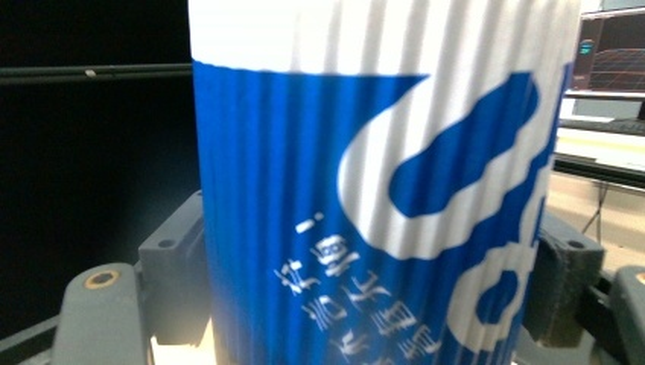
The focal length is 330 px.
[INFO] farther object (the spot at pixel column 621, row 57 | the spot at pixel column 607, row 163): spot at pixel column 621, row 57
[INFO] real distance the spot at pixel column 607, row 163 to the spot at pixel column 99, row 40 (cm): 151.0
[INFO] viewer distance to the spot at pixel column 134, row 199 (cm): 115.0
[INFO] the spot at pixel column 88, row 199 depth (cm): 106.4
[INFO] sensor-to-spot at pixel column 609, row 158 distance (cm): 105.1
[INFO] the spot at pixel column 95, row 107 depth estimate (cm): 101.0
